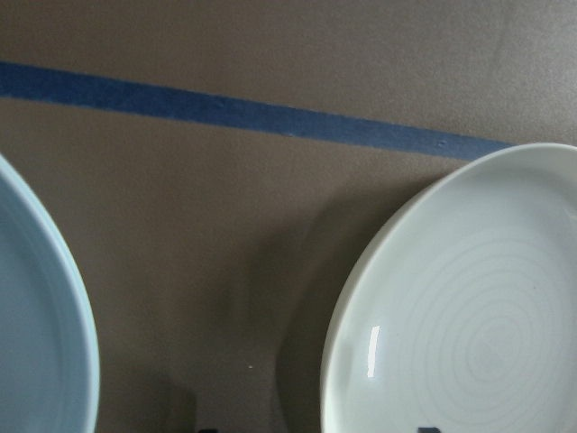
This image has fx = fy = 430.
[INFO] measured depth of the blue plate at 45,326 (mm): 125
[INFO] farther from viewpoint pixel 527,377 vs pixel 293,336: pixel 527,377
[INFO] pixel 131,80/pixel 431,90 farther from lens: pixel 431,90
